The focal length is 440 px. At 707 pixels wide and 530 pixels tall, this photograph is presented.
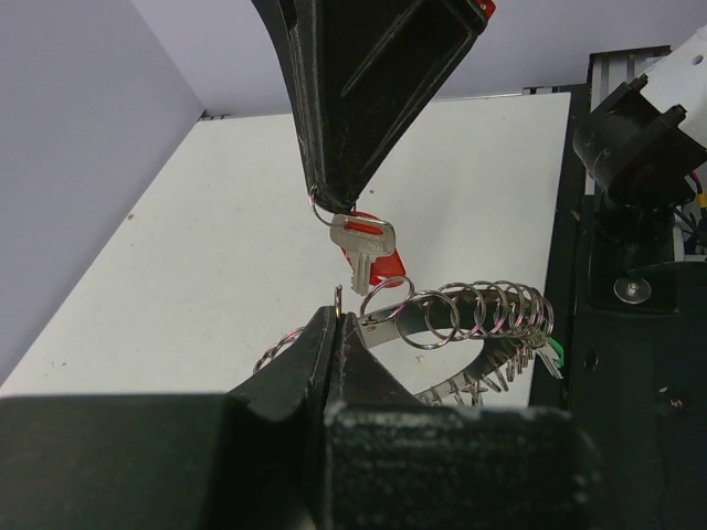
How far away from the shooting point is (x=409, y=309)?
0.15 metres

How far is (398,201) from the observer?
1.892ft

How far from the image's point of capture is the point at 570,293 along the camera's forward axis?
428 mm

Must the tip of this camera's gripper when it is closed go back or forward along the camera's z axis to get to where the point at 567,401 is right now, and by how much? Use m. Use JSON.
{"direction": "forward", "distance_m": 0.225}

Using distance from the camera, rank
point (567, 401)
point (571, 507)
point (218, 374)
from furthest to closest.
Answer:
point (218, 374), point (567, 401), point (571, 507)

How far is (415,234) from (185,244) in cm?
36.4

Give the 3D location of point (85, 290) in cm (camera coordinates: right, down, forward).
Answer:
(-42.3, 3.4, 68.6)

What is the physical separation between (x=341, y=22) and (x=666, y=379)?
0.38m

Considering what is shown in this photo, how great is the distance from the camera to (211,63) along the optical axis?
836mm

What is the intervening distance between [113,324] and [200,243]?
0.552ft

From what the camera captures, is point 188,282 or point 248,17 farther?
point 248,17

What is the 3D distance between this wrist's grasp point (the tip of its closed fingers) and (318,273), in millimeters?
402

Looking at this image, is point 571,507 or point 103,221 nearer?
point 571,507

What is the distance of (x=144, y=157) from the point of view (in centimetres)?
81.4

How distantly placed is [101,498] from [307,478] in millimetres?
36

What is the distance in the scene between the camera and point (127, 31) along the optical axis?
0.76 metres

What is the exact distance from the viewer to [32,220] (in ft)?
2.13

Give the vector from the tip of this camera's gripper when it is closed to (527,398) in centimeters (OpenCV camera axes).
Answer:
(16.2, 9.7, 23.6)

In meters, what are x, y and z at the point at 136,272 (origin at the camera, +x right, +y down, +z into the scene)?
(-0.334, 0.004, 0.673)

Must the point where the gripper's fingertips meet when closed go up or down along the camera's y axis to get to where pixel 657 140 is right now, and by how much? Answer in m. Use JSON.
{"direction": "up", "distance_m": 0.114}

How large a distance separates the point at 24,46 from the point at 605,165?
2.530 feet

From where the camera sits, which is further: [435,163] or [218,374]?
[435,163]

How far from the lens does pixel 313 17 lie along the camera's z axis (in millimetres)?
138

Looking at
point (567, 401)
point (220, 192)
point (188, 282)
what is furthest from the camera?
point (220, 192)

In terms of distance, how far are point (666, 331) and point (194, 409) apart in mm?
453

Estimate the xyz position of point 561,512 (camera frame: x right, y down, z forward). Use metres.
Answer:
(0.014, 0.016, 0.029)

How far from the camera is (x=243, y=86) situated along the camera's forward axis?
0.86 meters
